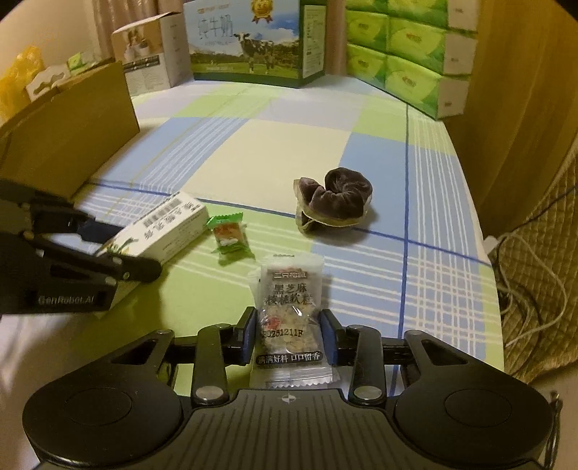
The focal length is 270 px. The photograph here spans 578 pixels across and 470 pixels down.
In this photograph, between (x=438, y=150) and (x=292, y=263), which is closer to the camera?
(x=292, y=263)

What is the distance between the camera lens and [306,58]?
1.331ft

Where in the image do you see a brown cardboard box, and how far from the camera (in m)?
[69, 137], 0.234 m

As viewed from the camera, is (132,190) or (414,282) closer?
(414,282)

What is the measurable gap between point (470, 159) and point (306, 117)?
472mm

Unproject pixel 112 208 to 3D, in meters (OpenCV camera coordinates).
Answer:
(-0.195, -0.046, 0.252)

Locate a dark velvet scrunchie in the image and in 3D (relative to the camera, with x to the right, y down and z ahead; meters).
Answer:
(332, 203), at (0.033, -0.034, 0.195)

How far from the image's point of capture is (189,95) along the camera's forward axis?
0.444 metres

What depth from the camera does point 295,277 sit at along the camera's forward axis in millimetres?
150

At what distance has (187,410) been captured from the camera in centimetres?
5.3

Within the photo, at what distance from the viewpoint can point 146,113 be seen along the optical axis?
411mm

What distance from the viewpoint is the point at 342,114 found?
0.363 metres

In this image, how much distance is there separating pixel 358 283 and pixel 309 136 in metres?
0.214

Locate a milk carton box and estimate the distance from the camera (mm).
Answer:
(249, 40), 391 mm

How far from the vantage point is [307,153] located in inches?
11.61

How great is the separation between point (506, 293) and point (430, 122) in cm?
45.8

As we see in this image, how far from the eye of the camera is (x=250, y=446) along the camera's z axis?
0.041 m

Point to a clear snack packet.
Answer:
(291, 311)

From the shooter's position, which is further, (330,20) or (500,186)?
(500,186)

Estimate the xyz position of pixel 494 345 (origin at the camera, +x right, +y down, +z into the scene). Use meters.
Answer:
(0.156, 0.072, 0.151)

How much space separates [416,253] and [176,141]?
1.065ft
